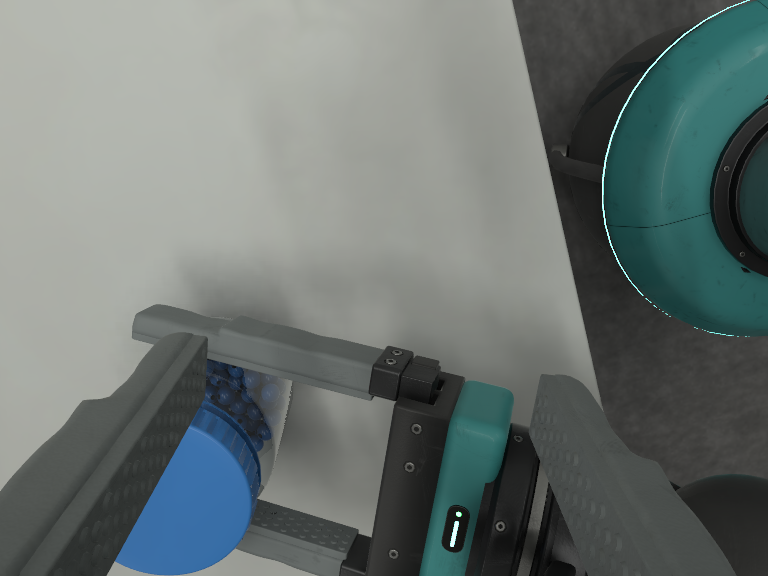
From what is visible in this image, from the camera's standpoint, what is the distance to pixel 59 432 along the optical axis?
0.374 ft

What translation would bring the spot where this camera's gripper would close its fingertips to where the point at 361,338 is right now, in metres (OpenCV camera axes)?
(-0.008, 0.001, 0.168)

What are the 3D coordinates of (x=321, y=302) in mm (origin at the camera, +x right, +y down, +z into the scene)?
(-31, 7, 328)

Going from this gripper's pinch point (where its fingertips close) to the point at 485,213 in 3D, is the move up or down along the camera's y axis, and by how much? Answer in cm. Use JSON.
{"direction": "up", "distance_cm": 5.9}

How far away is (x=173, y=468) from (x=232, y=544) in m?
0.04

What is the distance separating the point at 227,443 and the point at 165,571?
0.06 meters

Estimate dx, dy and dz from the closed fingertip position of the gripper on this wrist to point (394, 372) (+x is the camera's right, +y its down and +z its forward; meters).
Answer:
(0.007, 0.006, 0.072)

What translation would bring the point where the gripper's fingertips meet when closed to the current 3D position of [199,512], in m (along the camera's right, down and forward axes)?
(-0.060, 0.052, 0.062)

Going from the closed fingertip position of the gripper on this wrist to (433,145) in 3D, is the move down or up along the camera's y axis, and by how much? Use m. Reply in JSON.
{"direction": "up", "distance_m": 0.089}

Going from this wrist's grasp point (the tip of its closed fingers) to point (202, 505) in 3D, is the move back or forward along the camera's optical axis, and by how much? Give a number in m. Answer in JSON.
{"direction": "forward", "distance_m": 0.061}

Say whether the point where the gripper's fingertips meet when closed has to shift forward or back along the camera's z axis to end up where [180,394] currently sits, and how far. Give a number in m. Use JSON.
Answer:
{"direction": "back", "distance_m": 0.025}

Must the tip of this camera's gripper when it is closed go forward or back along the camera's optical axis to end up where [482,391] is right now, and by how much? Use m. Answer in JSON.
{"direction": "forward", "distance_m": 0.084}

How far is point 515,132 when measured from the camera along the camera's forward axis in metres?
0.30

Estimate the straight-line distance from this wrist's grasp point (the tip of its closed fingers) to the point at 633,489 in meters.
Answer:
0.07

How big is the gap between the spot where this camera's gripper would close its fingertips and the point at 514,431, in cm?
9.6

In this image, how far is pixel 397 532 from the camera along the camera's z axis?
24.4 centimetres

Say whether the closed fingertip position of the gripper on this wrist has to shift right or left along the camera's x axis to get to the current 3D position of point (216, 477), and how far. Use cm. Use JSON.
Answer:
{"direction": "left", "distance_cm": 5.3}

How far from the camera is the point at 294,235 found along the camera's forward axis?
0.32 m

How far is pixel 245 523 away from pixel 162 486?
3.1cm

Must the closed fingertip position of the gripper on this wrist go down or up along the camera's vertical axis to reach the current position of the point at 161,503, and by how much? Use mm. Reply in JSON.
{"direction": "down", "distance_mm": 49}
